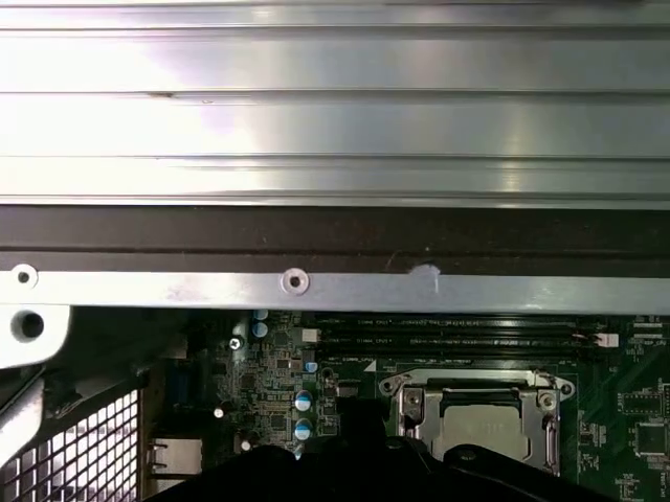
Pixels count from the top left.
the spot at (238,261) depth (from camera) - 2.9 inches.
the spot at (17,336) camera depth - 3.1 inches.
the spot at (238,261) / the spot at (9,251) distance - 1.7 inches.
less depth (the spot at (8,234) vs the spot at (406,85)) - The spot at (8,234).
the spot at (254,259) depth estimate - 2.9 inches.
the spot at (9,251) distance from lens - 3.0 inches.
